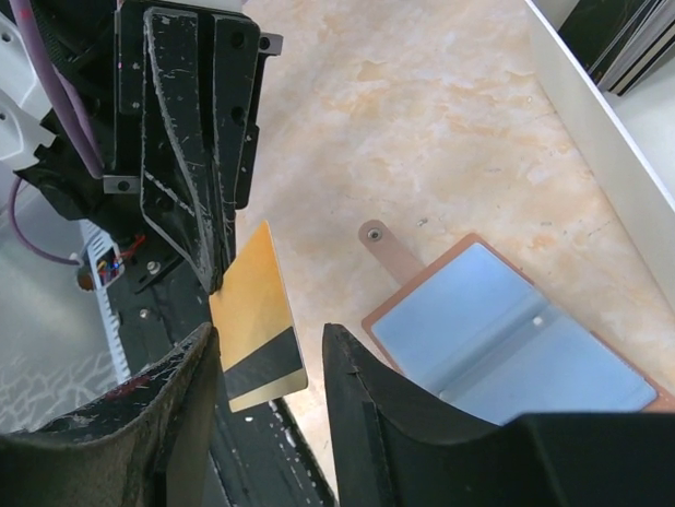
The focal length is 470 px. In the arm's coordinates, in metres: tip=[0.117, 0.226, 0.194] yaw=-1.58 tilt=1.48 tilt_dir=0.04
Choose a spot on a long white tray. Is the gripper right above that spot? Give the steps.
Long white tray: pixel (660, 137)
Going straight down, the gripper lands at: (278, 334)
Gap right in the image ~ 0.184 m
Gap up in the image ~ 0.171 m
Image right, in the arm's axes = (cos(yaw), sin(yaw)) = (cos(-1.58), sin(-1.58)) = (-0.009, -1.000)
Image up, in the arm's axes = (-sin(yaw), cos(yaw)) = (1.000, -0.009)
Move = gap right * image right + gap up * image up = 0.184 * (-0.009, -1.000) + 0.171 * (1.000, -0.009) = (0.169, -0.186) m
New position = tip + move = (0.117, 0.226) + (0.169, -0.186) = (0.286, 0.040) m
Length of the move = sqrt(0.169**2 + (-0.186)**2) = 0.251 m
Lined up (within 0.02 m)? 0.251 >= 0.02, so no
